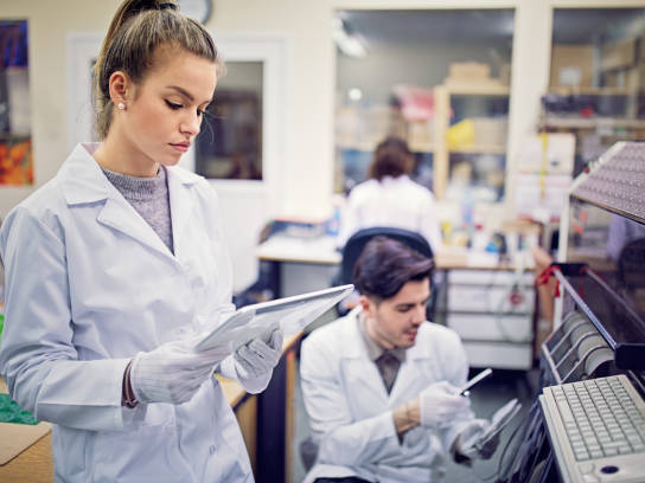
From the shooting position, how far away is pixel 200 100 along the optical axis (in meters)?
1.02

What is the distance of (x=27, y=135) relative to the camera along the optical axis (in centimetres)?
429

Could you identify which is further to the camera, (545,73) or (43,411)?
(545,73)

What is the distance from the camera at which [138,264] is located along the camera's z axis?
104 centimetres

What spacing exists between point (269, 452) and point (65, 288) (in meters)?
1.06

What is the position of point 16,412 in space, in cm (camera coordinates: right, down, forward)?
(-68, 38, 135)

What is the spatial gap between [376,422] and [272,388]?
43 centimetres

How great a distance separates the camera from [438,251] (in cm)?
345

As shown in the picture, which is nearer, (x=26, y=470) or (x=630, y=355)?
(x=630, y=355)

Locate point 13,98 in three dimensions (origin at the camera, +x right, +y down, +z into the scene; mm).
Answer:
(-2171, -1005, 4305)

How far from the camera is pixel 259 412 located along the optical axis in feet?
5.83

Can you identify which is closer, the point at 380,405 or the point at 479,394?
the point at 380,405

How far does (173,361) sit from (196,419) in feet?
0.88

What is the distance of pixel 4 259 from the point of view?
97cm

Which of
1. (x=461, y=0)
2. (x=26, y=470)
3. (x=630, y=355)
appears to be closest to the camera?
(x=630, y=355)

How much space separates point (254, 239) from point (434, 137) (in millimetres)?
1398

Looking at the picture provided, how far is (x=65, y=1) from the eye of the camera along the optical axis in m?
4.06

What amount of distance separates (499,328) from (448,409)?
6.09 ft

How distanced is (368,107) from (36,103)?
2.28 meters

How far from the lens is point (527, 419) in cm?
129

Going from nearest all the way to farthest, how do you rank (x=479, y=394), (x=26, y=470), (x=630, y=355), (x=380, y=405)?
1. (x=630, y=355)
2. (x=26, y=470)
3. (x=380, y=405)
4. (x=479, y=394)

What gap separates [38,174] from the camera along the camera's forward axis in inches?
169

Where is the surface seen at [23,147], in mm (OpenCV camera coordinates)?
(-2109, -664, 4312)
